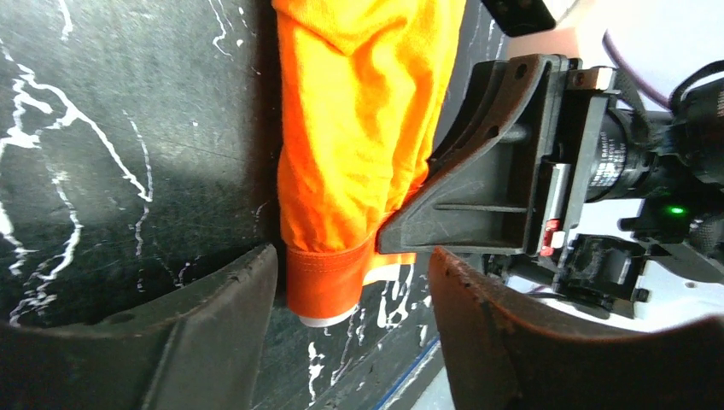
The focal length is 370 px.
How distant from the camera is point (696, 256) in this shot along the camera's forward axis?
0.23 meters

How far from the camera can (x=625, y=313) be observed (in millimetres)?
379

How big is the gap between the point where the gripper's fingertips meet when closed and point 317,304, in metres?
0.03

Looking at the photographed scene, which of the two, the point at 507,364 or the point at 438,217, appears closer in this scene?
the point at 507,364

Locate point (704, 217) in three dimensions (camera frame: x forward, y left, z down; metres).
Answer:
(0.221, -0.212, 0.005)

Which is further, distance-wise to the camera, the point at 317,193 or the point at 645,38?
the point at 645,38

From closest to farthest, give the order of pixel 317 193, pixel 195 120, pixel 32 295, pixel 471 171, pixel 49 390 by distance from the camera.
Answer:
pixel 49 390 < pixel 32 295 < pixel 195 120 < pixel 317 193 < pixel 471 171

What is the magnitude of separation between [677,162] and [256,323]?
0.810 feet

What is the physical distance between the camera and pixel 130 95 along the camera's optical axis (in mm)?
96

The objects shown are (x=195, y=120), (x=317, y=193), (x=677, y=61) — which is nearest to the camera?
(x=195, y=120)

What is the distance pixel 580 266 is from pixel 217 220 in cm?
42.0

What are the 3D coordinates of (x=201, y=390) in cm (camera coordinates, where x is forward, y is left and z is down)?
(8.0, 3.4, 4.0)

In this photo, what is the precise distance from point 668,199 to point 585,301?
20.7 centimetres

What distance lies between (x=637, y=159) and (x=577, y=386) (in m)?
0.20

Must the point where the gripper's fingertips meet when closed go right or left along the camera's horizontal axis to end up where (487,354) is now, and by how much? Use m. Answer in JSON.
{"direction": "right", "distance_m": 0.032}

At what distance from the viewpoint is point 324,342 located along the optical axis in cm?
20.1

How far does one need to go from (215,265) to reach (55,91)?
7.0cm

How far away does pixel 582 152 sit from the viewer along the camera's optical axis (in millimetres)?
174

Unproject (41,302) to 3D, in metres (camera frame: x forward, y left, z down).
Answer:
(0.093, 0.080, 0.024)

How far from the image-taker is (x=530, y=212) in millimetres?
185

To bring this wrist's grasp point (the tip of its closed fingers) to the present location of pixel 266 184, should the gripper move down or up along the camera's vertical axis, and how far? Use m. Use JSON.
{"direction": "up", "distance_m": 0.027}

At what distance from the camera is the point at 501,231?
0.20 meters

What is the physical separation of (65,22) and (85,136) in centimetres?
2.5

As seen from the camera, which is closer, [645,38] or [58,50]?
[58,50]

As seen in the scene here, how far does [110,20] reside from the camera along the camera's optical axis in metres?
0.09

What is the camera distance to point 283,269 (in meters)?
0.16

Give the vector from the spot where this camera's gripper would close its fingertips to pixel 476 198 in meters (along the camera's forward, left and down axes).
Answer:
(0.039, -0.064, -0.023)
